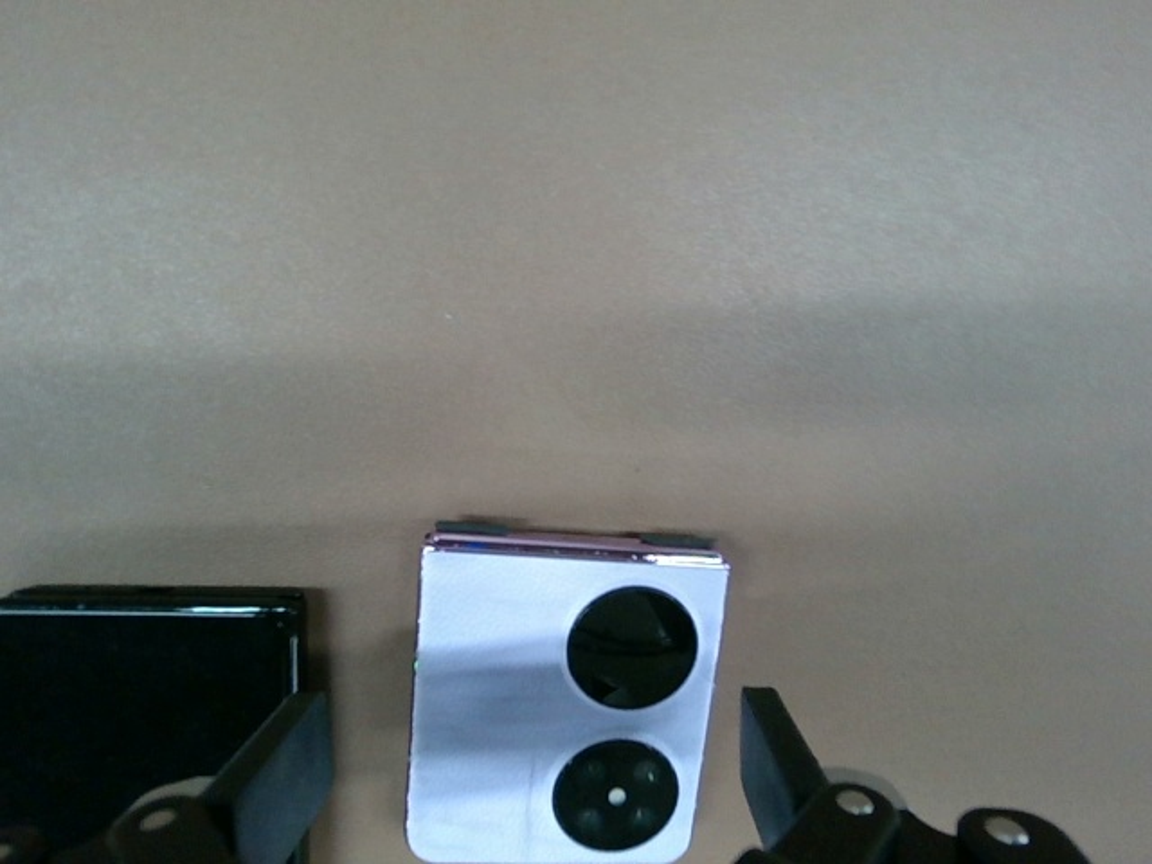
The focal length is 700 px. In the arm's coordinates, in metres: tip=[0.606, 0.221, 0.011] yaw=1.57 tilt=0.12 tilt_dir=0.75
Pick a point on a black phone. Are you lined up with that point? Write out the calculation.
Black phone: pixel (134, 688)
Spot straight below the gripper: (537, 690)
Error right in the image ~ -0.095 m
Error up in the image ~ 0.005 m
Image right, in the arm's axes = (cos(yaw), sin(yaw)) = (cos(1.57), sin(1.57)) = (0.001, 1.000)
Image up, in the arm's axes = (-sin(yaw), cos(yaw)) = (-1.000, 0.001)
Move = error right * image right + error up * image up = -0.095 * (0.001, 1.000) + 0.005 * (-1.000, 0.001) = (-0.005, -0.095) m
New position = tip + move = (0.606, 0.221) + (-0.005, -0.095) = (0.601, 0.126) m
Distance to move = sqrt((-0.005)**2 + (-0.095)**2) = 0.095 m
Lined up (within 0.02 m)? 0.095 >= 0.02, so no
